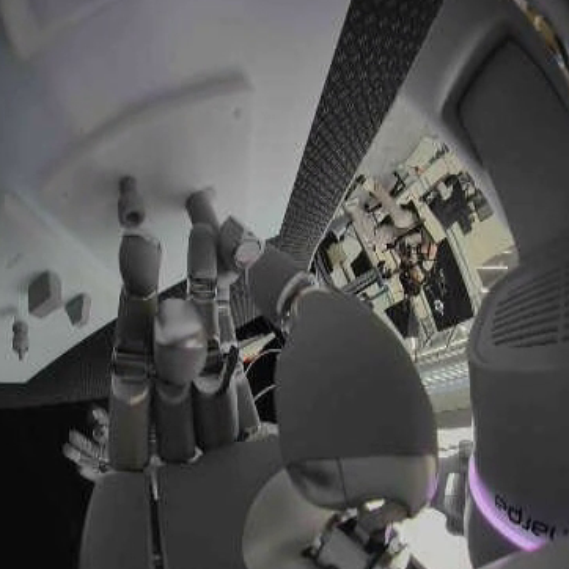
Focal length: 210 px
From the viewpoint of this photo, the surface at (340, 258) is 1.36 m away.
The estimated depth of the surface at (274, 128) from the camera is 0.12 m.
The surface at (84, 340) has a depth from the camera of 0.17 m.
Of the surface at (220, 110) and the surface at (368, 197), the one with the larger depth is the surface at (368, 197).
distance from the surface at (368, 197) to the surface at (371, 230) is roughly 0.32 m
